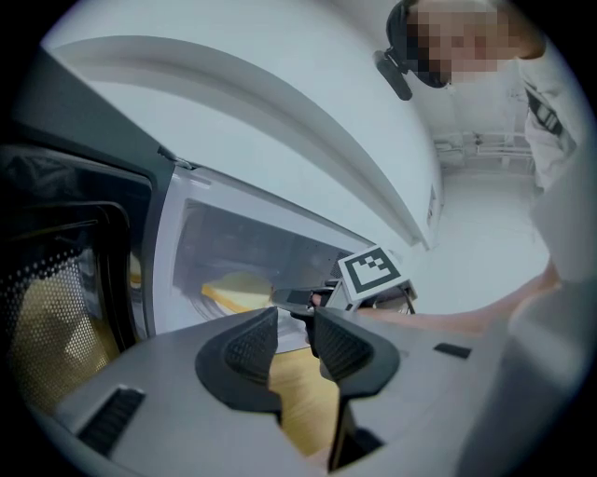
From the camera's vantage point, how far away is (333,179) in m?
0.785

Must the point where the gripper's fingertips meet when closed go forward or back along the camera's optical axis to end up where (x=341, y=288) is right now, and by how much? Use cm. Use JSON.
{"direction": "forward", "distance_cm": 4.0}

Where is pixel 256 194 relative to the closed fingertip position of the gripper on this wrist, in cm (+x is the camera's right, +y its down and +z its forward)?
(-5.1, -9.7, 2.5)

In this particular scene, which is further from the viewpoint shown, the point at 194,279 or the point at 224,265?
the point at 224,265

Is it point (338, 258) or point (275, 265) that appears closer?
point (338, 258)

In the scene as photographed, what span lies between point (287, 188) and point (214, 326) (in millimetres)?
652

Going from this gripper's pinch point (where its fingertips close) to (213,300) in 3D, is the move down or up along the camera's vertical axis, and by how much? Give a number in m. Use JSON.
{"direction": "down", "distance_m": 0.055}

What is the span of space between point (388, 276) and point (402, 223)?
1659 mm

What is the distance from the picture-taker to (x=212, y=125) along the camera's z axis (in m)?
0.428

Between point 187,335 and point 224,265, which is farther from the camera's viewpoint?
point 224,265

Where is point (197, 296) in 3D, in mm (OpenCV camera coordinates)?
(-183, 106, 211)

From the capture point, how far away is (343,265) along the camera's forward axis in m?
0.175

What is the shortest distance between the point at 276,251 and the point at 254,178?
0.338 m

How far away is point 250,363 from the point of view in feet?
0.217

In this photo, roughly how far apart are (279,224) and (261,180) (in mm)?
508

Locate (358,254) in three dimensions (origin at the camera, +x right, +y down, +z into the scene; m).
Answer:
(0.079, 0.022, 0.177)

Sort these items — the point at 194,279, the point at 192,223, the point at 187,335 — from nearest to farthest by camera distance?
the point at 187,335 → the point at 194,279 → the point at 192,223

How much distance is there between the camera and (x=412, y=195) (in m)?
1.088

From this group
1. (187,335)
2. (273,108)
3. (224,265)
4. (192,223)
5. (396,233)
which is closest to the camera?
(187,335)

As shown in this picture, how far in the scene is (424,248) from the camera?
1.939 meters

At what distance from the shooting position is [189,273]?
26.0 centimetres

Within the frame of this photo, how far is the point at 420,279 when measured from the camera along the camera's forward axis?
1.953 metres

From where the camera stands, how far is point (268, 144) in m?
0.565

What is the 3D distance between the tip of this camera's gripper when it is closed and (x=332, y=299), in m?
0.048

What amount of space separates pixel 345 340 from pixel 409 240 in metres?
2.156

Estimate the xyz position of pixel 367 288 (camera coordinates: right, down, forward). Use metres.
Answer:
(0.071, 0.053, 0.135)

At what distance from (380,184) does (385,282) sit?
1.028 meters
